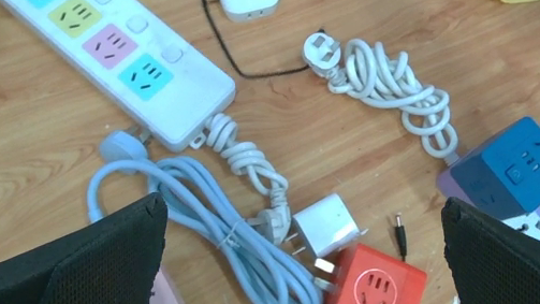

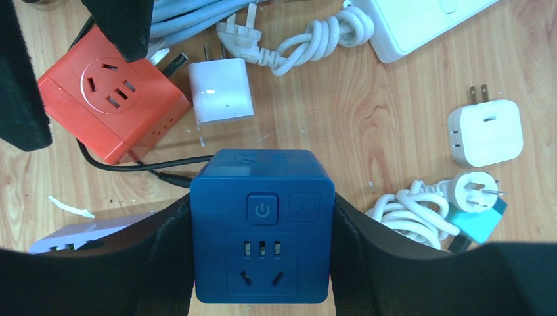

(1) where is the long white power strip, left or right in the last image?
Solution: Right
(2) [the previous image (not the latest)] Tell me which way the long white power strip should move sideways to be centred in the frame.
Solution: Right
